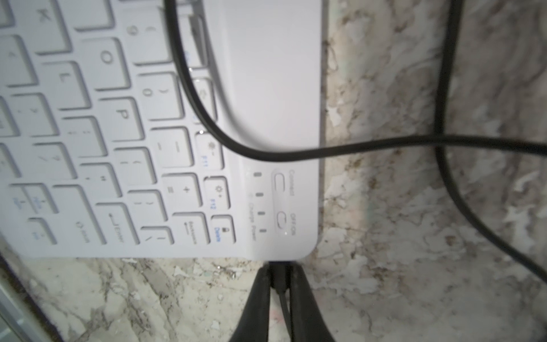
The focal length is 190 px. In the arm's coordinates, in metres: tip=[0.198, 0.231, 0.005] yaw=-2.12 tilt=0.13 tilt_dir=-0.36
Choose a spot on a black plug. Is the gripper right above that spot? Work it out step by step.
Black plug: at (278, 276)
Spot straight below the gripper: (276, 278)
Error right in the picture ≈ 0.002 m
Error up in the picture ≈ 0.003 m
Picture right, in the arm's axes = (cos(yaw), sin(yaw)) = (cos(-2.12), sin(-2.12)) = (-0.522, -0.853)
Picture up, in the arm's axes = (-sin(yaw), cos(yaw)) = (0.853, -0.522)
Move = error right × picture right + error up × picture up = 0.002 × (-0.522, -0.853) + 0.003 × (0.853, -0.522) = (0.002, -0.003) m
Goal = tip + move = (0.198, 0.231) + (0.002, -0.003) = (0.200, 0.228) m
Length of the move = √(0.002² + (-0.003)²) = 0.004 m
Lined up (within 0.02 m)? 0.004 < 0.02, so yes
